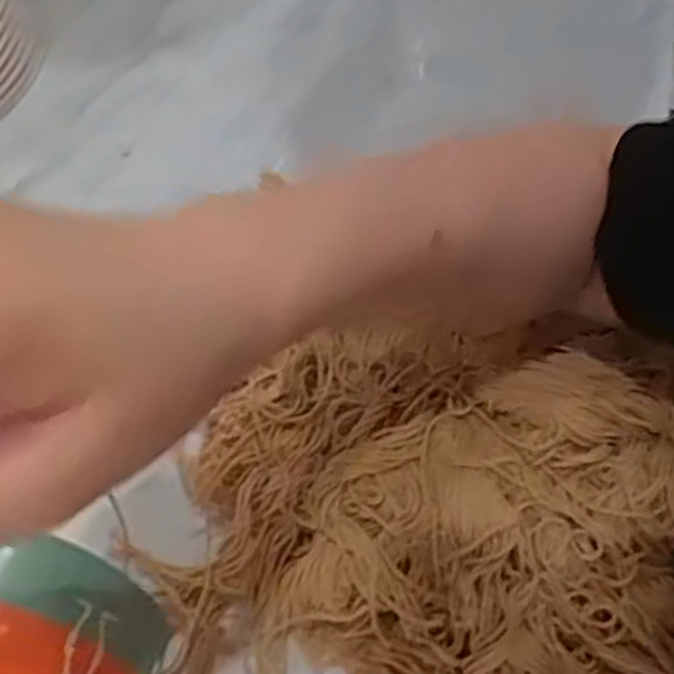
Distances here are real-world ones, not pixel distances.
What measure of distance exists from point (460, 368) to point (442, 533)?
8.1 cm

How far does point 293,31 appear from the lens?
0.57 metres

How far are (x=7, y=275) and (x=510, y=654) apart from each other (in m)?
0.29

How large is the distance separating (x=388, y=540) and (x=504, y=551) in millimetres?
52

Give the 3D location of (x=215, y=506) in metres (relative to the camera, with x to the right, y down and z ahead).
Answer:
(-0.060, 0.084, 0.449)

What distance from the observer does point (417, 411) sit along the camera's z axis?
0.41 metres

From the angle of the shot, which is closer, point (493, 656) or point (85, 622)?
point (85, 622)

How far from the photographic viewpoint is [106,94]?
563 mm

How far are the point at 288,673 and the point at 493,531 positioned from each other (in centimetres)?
11.7

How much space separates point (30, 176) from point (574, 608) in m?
0.39

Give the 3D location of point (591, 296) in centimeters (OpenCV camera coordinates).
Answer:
(11.5, -1.8, 38.2)

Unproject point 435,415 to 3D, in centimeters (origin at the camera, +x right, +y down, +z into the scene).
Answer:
(4.7, 3.7, 41.2)

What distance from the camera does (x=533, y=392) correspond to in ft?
1.34

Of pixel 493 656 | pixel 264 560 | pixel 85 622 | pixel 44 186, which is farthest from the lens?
pixel 44 186

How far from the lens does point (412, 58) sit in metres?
0.58

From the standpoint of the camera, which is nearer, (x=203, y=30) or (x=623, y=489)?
(x=623, y=489)

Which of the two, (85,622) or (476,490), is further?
(476,490)

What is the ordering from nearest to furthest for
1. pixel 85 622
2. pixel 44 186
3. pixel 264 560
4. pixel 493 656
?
1. pixel 85 622
2. pixel 493 656
3. pixel 264 560
4. pixel 44 186

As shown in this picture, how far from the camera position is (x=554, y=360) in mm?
422

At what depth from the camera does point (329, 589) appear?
402mm

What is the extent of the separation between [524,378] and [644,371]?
0.07 meters

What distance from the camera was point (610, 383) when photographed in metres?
0.41

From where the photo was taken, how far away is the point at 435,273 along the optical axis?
0.944 feet
